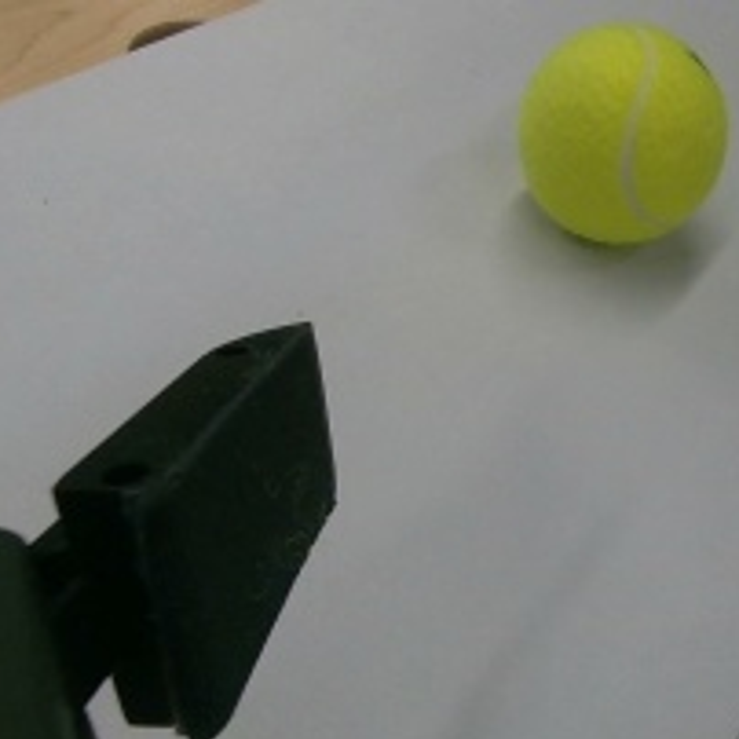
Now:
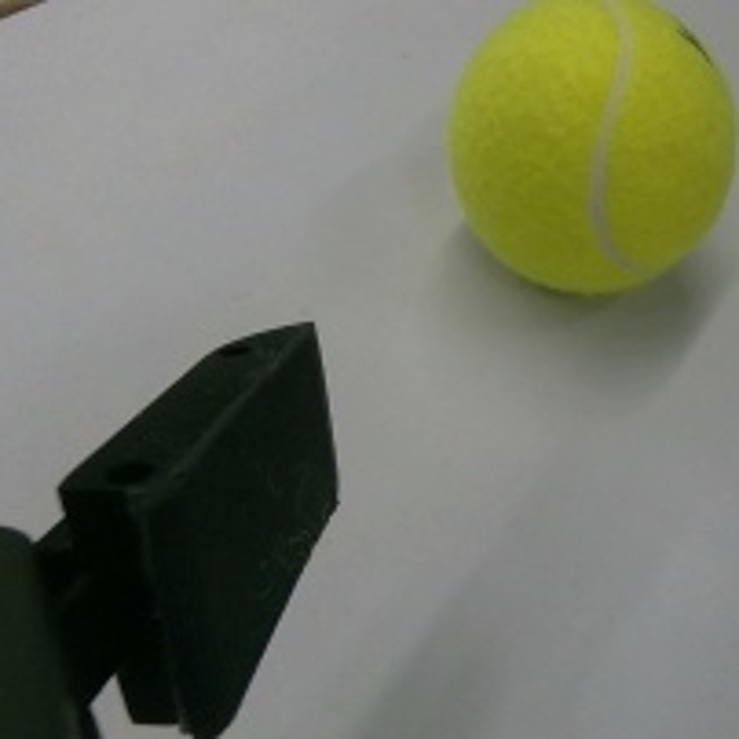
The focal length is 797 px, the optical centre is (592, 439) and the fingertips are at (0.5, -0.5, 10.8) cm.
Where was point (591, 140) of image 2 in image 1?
[623, 123]
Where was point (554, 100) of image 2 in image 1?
[598, 95]
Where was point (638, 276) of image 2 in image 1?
[653, 230]
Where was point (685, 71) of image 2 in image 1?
[691, 79]
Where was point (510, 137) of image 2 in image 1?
[566, 120]
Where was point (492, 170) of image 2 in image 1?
[551, 144]
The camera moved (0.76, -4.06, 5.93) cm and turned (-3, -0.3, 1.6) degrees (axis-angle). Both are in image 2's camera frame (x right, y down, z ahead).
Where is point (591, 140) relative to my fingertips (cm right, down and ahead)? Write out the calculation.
Same point in image 1: (623, 123)
Lens distortion: small
With the camera's turn undone = (623, 123) rotated by (3, 0.3, -1.6) degrees = (618, 73)
Shift in y = 73 - 140 = -67 px
Pixels from centre = 73 - 439 = -366 px
Depth = (focal length * move down - pixels from centre * move ahead) / shift = (797 * (-4.06) - (-366) * 5.93) / (-67) = (-3235.82 - (-2170.38)) / (-67) = -1065.44 / (-67) = 15.9 cm
Right of the camera = (x - centre x) * depth / focal length = (591 - 592) * 15.9 / 797 = 0.0 cm
Down from the camera = (y - centre y) * depth / focal length = (140 - 439) * 15.9 / 797 = -6.0 cm
From the fingertips = (right, down, depth) - fingertips = (0.0, -6.0, 15.9) - (0.5, -0.5, 10.8) = (-0.5, -5.5, 5.1) cm
Is that point where the fingertips would close? no
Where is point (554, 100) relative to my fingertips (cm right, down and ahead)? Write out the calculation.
Same point in image 1: (598, 95)
Lens distortion: small
With the camera's turn undone = (598, 95) rotated by (3, 0.3, -1.6) degrees = (592, 44)
Shift in y = 44 - 100 = -56 px
Pixels from centre = 44 - 439 = -395 px
Depth = (focal length * move down - pixels from centre * move ahead) / shift = (797 * (-4.06) - (-395) * 5.93) / (-56) = (-3235.82 - (-2342.35)) / (-56) = -893.47 / (-56) = 16.0 cm
Right of the camera = (x - centre x) * depth / focal length = (554 - 592) * 16.0 / 797 = -0.8 cm
Down from the camera = (y - centre y) * depth / focal length = (100 - 439) * 16.0 / 797 = -6.8 cm
From the fingertips = (right, down, depth) - fingertips = (-0.8, -6.8, 16.0) - (0.5, -0.5, 10.8) = (-1.3, -6.3, 5.2) cm
Is that point where the fingertips would close? no
